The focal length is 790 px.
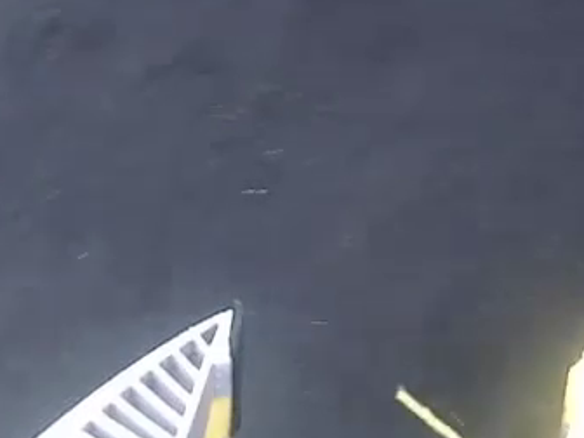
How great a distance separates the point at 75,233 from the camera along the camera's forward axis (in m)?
0.215

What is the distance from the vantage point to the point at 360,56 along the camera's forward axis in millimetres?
217

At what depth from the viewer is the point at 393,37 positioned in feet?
0.711

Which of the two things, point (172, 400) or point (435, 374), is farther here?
point (435, 374)

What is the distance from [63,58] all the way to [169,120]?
0.036 meters

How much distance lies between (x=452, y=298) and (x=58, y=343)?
10.4 centimetres

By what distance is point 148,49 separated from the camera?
8.80 inches

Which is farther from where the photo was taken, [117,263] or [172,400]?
[117,263]

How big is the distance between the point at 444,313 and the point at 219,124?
0.079 meters

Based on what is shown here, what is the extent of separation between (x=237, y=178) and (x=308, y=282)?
0.034m

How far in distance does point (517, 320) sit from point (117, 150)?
4.56 inches

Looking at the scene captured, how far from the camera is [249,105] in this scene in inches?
8.55

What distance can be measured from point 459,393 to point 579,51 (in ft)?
0.318

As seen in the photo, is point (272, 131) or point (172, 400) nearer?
point (172, 400)

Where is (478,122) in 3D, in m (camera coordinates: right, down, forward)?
(0.050, -0.026, 0.210)

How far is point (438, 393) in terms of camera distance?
0.198 metres

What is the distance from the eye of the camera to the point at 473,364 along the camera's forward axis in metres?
0.199

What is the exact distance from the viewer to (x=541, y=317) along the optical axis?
200mm

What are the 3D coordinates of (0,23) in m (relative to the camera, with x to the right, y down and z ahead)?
(-0.083, -0.056, 0.229)

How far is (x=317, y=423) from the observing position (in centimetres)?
20.0

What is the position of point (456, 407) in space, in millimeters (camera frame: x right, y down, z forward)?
(41, 47, 197)
